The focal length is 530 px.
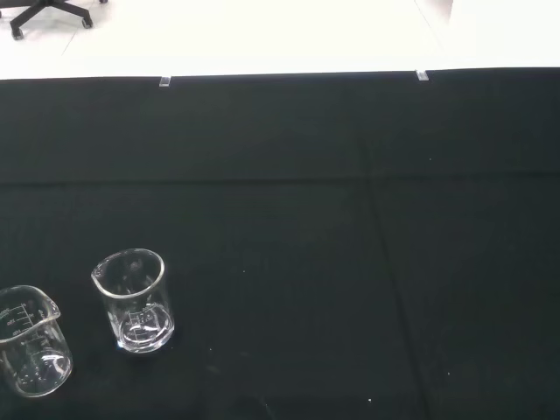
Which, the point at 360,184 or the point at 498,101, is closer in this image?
the point at 360,184

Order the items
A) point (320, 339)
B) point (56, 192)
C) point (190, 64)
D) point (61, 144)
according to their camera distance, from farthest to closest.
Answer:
point (190, 64) → point (61, 144) → point (56, 192) → point (320, 339)

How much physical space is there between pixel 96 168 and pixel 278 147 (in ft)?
0.945

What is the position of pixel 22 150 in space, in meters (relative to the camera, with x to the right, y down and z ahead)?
(-0.417, -0.096, 0.866)

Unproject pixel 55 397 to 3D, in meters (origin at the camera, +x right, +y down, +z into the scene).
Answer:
(-0.228, 0.189, 0.542)

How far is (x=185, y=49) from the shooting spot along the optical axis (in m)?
2.807

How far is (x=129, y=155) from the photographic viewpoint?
86.0cm

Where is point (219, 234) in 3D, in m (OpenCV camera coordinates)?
(-0.086, 0.032, 0.723)

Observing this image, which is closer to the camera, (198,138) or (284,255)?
(284,255)

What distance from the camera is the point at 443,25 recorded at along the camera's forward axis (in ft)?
9.966

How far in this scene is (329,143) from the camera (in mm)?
890

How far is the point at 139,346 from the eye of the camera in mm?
566

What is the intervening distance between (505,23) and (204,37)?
59.47 inches

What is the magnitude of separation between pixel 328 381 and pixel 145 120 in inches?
23.04

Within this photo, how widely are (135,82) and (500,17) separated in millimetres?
1982

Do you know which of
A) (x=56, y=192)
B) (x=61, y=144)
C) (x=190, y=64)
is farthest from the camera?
(x=190, y=64)

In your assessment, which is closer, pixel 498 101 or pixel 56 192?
pixel 56 192

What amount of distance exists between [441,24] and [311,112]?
2414mm

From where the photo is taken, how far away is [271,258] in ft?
2.259

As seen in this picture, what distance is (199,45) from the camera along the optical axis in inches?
111.90

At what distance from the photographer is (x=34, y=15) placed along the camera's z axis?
2972 millimetres

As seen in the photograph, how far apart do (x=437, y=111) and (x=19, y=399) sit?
0.782 meters

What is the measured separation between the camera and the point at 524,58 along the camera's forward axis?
2378mm
